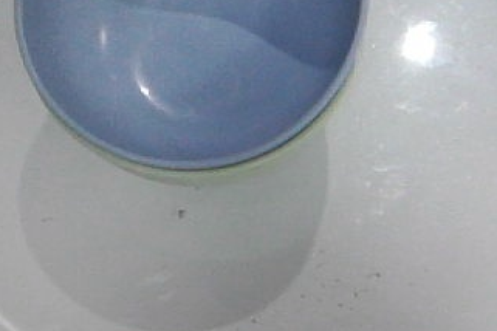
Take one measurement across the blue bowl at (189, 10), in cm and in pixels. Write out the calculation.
Actual span ≈ 13.2 cm
Edge pixels: (17, 24), (359, 24)
Span in pixels = 359 − 17 = 342 px
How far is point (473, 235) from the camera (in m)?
0.336
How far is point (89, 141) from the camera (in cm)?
28.5
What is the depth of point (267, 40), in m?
0.343
